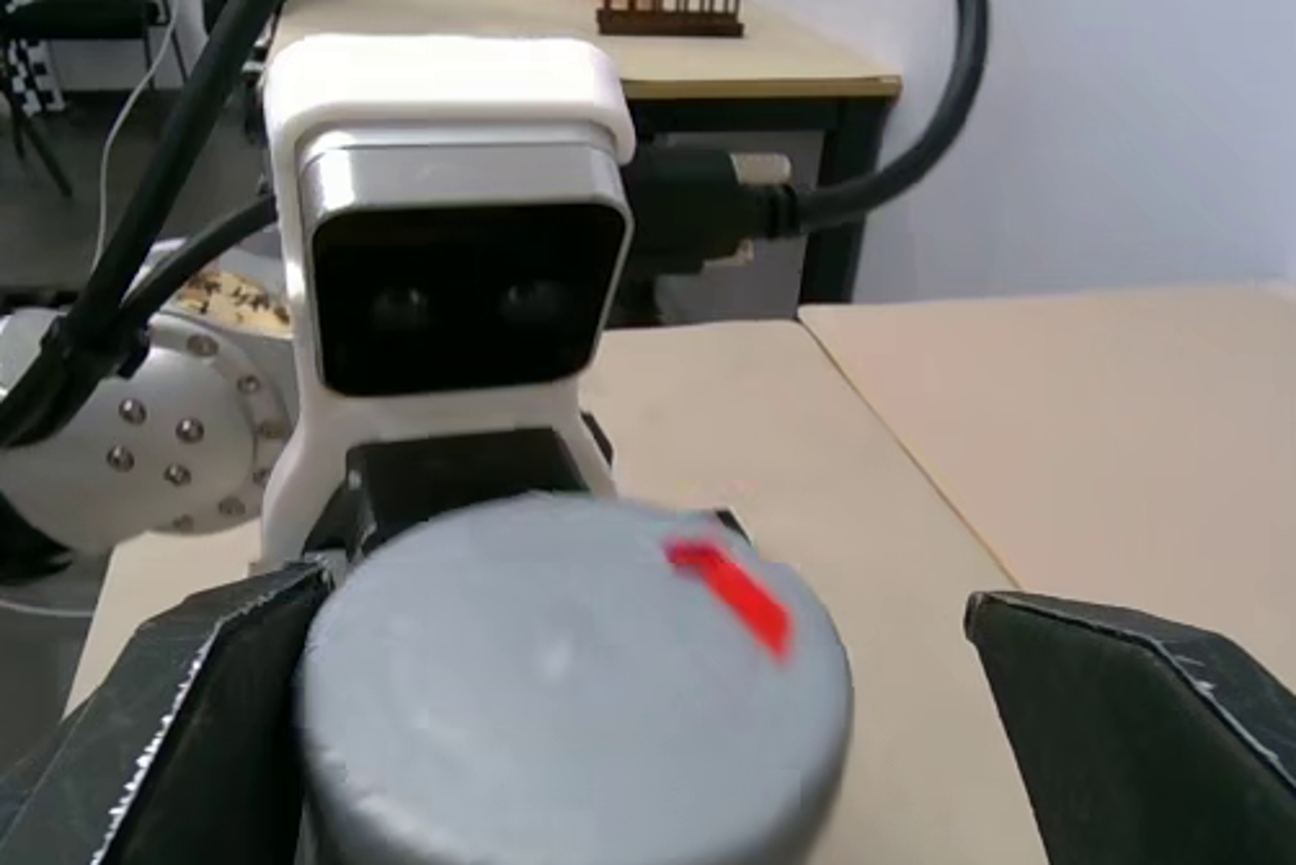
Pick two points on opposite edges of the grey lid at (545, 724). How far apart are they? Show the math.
Physical span ≈ 4.4 cm
Edges: (303, 724), (848, 724)
Span in pixels = 848 - 303 = 545 px
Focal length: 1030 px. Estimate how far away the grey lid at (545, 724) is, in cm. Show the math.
Distance = focal length * physical span / span in pixels = 1030 * 4.4 / 545 = 8.3 cm
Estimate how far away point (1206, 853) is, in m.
0.068
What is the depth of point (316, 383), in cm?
15.1
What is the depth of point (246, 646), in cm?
7.5
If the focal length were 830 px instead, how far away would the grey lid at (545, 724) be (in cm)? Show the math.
Distance = focal length * physical span / span in pixels = 830 * 4.4 / 545 = 6.7 cm
